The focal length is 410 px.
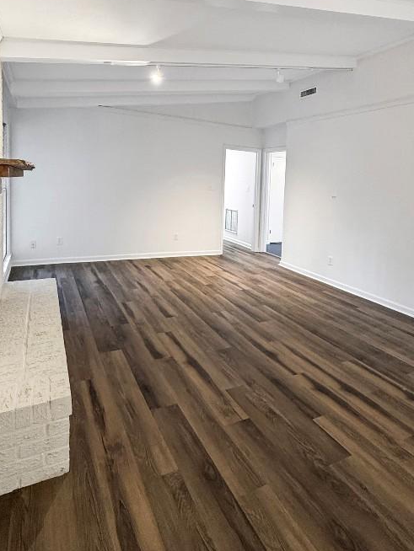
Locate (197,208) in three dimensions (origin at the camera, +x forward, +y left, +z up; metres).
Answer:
(7.75, 0.17, 1.27)

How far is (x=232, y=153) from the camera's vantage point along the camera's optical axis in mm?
9552

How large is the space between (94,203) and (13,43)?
3.45 metres

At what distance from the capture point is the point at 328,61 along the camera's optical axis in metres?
4.90

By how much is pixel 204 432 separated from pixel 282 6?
2.82 metres

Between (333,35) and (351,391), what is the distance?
11.5 feet

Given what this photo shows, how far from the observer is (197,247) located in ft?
26.0

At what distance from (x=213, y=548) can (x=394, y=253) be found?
4.11m

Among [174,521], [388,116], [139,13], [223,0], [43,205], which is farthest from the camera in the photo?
[43,205]

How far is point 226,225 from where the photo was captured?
33.3 ft

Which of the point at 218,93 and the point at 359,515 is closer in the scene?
the point at 359,515

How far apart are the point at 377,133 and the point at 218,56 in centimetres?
212

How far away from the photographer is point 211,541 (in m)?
1.63

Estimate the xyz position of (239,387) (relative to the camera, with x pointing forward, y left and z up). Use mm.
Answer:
(2871, -225, -785)

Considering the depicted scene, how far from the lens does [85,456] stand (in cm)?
213

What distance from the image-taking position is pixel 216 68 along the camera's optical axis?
517 cm

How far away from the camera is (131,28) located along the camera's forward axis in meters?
3.54

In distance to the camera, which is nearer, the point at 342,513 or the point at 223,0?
the point at 342,513

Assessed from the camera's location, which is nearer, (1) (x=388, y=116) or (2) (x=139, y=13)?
(2) (x=139, y=13)

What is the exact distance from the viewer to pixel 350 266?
5547 millimetres

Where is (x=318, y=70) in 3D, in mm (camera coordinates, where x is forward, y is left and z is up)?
(5305, -1455, 2682)

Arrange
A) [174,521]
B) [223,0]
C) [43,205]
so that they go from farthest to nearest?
1. [43,205]
2. [223,0]
3. [174,521]

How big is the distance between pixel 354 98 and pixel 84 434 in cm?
498
